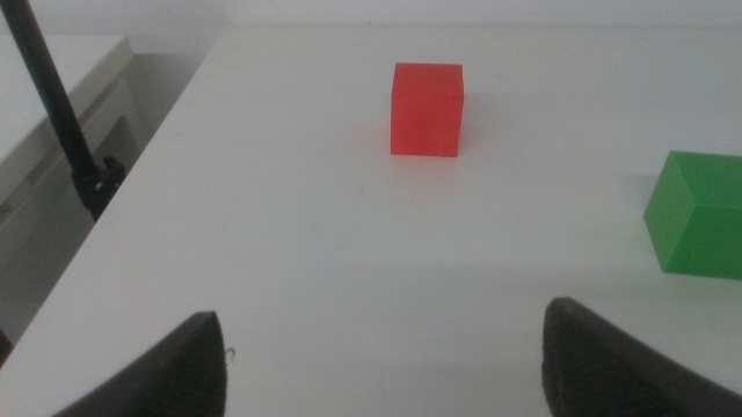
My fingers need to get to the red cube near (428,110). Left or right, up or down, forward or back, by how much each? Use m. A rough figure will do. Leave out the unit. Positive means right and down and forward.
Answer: (+0.04, +0.00, +0.27)
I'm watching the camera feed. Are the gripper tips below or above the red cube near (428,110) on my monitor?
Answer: Below
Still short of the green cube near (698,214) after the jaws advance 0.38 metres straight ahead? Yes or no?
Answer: No
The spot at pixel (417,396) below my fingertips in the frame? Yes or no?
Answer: Yes
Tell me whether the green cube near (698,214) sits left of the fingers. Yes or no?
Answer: No
